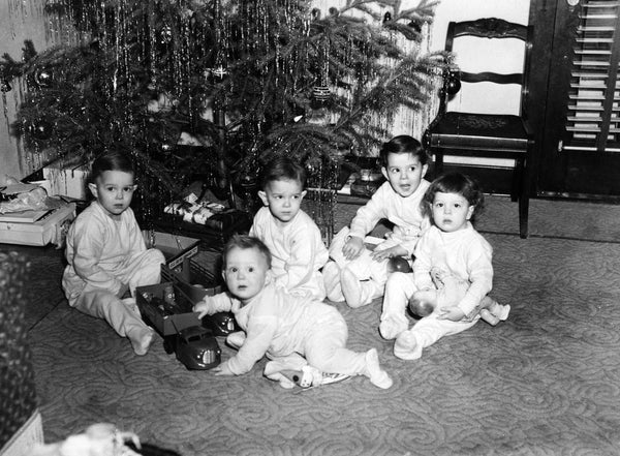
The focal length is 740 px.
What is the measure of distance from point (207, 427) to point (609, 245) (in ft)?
7.99

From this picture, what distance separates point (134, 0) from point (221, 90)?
0.57 meters

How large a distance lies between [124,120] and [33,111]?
44 centimetres

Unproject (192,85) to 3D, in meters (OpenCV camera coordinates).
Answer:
(-0.57, -0.70, 3.63)

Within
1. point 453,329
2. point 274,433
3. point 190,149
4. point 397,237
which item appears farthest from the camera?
point 190,149

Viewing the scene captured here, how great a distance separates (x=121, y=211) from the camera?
10.3 feet

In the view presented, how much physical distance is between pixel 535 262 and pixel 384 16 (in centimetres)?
159

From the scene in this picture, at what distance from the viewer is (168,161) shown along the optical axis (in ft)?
12.9

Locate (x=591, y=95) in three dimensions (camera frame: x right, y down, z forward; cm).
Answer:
(161, -76, 426)

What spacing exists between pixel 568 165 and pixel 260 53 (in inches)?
79.9

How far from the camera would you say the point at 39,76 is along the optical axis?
12.0 ft

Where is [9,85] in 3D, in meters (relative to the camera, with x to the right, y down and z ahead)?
(-1.65, -0.78, 4.09)

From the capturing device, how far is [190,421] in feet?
7.73

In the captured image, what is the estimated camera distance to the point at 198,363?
262 centimetres

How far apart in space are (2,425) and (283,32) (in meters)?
2.32

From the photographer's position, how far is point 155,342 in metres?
2.86

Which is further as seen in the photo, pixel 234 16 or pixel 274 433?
pixel 234 16

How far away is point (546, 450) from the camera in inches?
87.8

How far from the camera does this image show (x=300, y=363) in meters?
2.62

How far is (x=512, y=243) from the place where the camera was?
12.5 feet

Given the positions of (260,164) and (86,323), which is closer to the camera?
(86,323)

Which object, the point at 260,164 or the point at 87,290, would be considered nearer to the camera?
the point at 87,290

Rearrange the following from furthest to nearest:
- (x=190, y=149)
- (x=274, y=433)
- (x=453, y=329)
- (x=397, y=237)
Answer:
(x=190, y=149), (x=397, y=237), (x=453, y=329), (x=274, y=433)
